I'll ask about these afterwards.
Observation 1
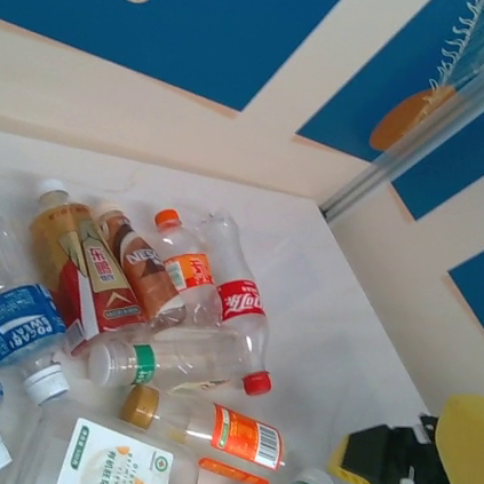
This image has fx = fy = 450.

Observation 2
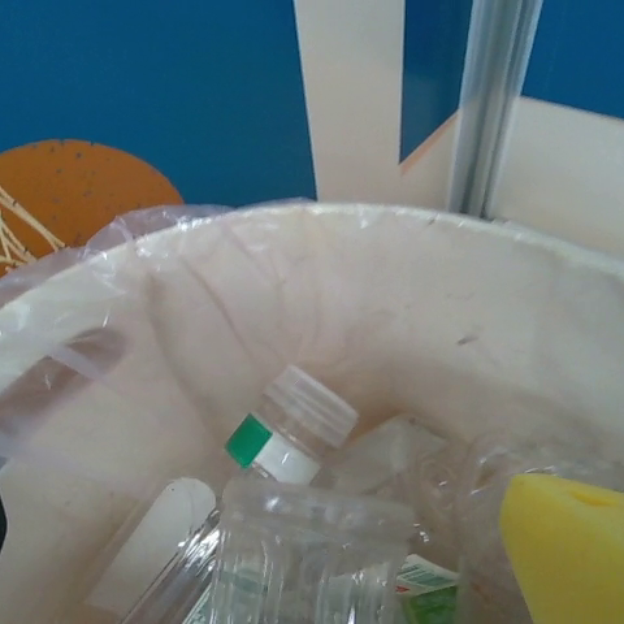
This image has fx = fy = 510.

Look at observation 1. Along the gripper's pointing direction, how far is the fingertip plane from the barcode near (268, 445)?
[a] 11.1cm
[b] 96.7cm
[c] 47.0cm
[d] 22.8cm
d
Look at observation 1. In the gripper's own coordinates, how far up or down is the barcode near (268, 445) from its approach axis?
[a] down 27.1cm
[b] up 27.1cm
a
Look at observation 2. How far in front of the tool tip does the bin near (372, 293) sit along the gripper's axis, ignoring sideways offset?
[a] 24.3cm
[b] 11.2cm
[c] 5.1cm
b
